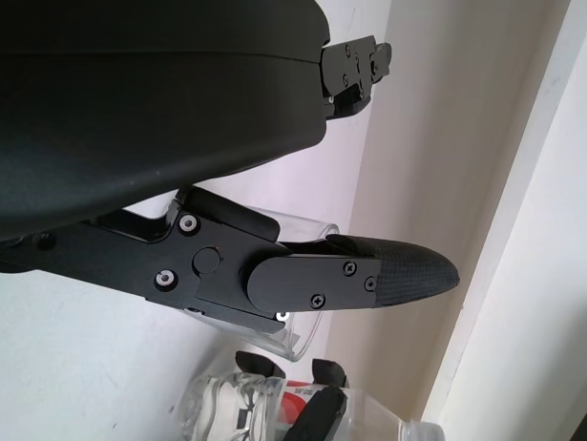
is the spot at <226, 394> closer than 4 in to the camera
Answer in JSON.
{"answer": false}
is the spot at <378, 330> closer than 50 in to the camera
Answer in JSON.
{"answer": true}
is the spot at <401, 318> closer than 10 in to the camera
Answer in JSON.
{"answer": false}
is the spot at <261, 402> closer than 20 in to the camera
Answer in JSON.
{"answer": true}
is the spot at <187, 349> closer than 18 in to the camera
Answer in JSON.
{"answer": true}
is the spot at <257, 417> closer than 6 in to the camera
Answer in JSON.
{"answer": false}
